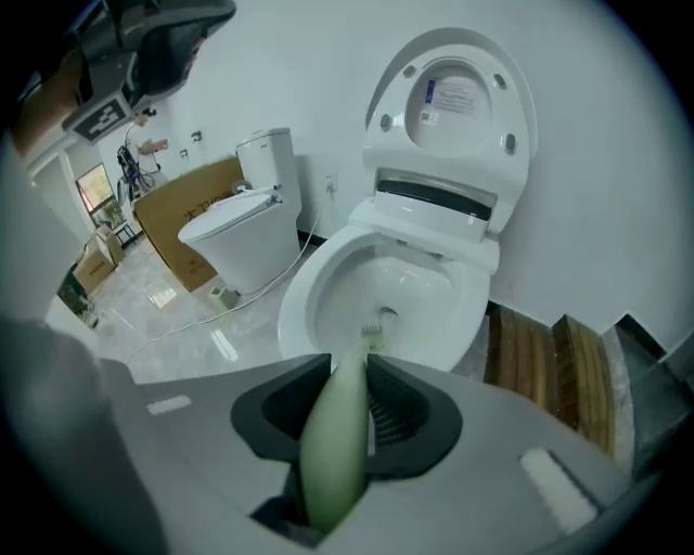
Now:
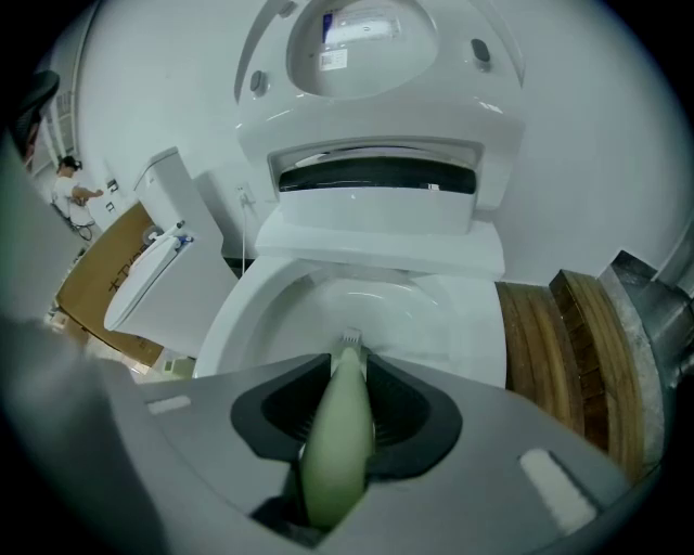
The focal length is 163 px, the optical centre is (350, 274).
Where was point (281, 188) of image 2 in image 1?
[379, 188]
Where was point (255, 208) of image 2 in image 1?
[335, 195]
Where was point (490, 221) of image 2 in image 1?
[497, 241]
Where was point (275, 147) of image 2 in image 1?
[383, 165]
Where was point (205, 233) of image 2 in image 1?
[290, 201]
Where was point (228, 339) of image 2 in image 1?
[327, 258]
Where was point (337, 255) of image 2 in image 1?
[402, 235]
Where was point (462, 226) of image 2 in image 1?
[477, 238]
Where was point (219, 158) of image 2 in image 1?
[319, 150]
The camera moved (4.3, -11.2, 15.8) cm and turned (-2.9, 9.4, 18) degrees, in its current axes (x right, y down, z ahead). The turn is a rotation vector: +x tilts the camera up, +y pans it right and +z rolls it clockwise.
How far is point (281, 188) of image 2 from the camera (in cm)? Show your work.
Match in image 1: (379, 188)
Lens distortion: too large to triangulate
Estimated depth ≈ 23.6 cm
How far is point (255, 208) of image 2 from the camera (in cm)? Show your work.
Match in image 1: (335, 195)
Lens distortion: too large to triangulate
Estimated depth ≈ 54.2 cm
